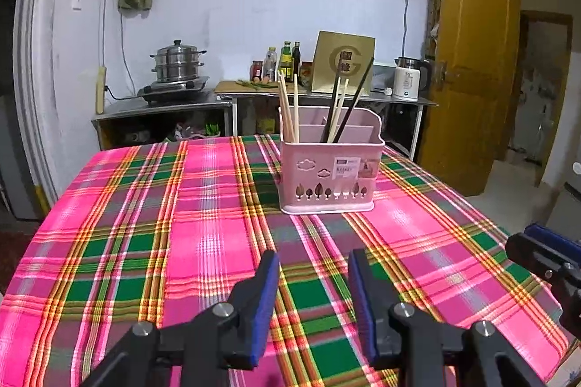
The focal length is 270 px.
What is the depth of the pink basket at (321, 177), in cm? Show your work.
Physical size ≈ 14.2 cm
Edge pixels: (280, 159), (379, 162)
Size in pixels = √((379 - 280)² + (162 - 159)²) = 99 px
Distance = focal length × physical size / size in pixels = 270 × 14.2 / 99 = 38.7 cm
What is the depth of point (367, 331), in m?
0.072
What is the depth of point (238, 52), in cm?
147.9
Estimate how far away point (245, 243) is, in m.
0.333
